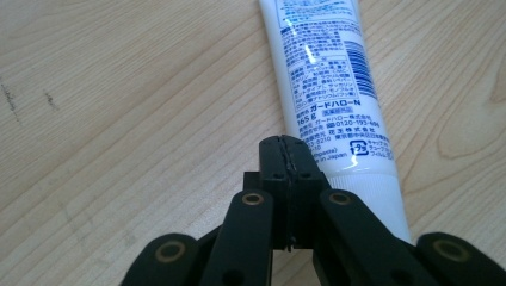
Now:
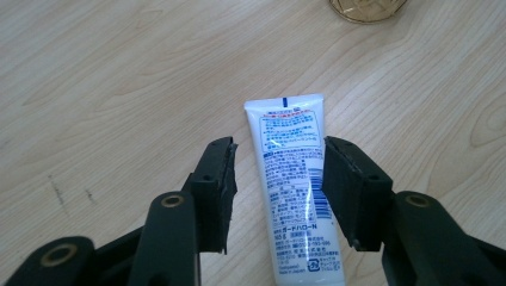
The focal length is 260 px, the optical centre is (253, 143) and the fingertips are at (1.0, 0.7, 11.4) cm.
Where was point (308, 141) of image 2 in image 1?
[341, 14]
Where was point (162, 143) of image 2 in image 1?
[147, 38]
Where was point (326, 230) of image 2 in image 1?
[372, 110]
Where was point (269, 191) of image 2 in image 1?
[289, 68]
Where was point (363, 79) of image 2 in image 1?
out of view
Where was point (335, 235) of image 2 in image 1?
[385, 119]
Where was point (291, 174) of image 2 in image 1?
[321, 46]
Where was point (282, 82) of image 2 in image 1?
out of view
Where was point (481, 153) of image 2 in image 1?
out of view
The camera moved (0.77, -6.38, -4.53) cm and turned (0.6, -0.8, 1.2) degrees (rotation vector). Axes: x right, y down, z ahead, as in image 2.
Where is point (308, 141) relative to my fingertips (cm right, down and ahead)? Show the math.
In image 1: (341, 14)
Lens distortion: small
Without the rotation = (341, 14) rotated by (-0.6, 0.8, -1.2) degrees = (342, 15)
Parallax in y = 15 - 141 = -126 px
Pixels from centre = 15 - 143 = -128 px
Depth = (focal length * move down - pixels from centre * move ahead) / parallax = (260 * (-6.38) - (-128) * (-4.53)) / (-126) = (-1658.8 - 579.84) / (-126) = -2238.64 / (-126) = 17.8 cm
Right of the camera = (x - centre x) * depth / focal length = (308 - 253) * 17.8 / 260 = 3.8 cm
Down from the camera = (y - centre y) * depth / focal length = (141 - 143) * 17.8 / 260 = -0.1 cm
Offset = (right, down, depth) - fingertips = (3.8, -0.1, 17.8) - (1.0, 0.7, 11.4) = (2.8, -0.8, 6.4) cm
Would closing now pinch that exact spot? no
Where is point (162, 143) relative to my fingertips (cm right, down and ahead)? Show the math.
In image 1: (147, 38)
Lens distortion: small
Without the rotation = (147, 38) rotated by (-0.6, 0.8, -1.2) degrees = (150, 44)
Parallax in y = 44 - 143 = -99 px
Pixels from centre = 44 - 143 = -99 px
Depth = (focal length * move down - pixels from centre * move ahead) / parallax = (260 * (-6.38) - (-99) * (-4.53)) / (-99) = (-1658.8 - 448.47) / (-99) = -2107.27 / (-99) = 21.3 cm
Right of the camera = (x - centre x) * depth / focal length = (162 - 253) * 21.3 / 260 = -7.5 cm
Down from the camera = (y - centre y) * depth / focal length = (143 - 143) * 21.3 / 260 = 0.0 cm
Offset = (right, down, depth) - fingertips = (-7.5, 0.0, 21.3) - (1.0, 0.7, 11.4) = (-8.5, -0.7, 9.9) cm
Would closing now pinch that exact spot? no
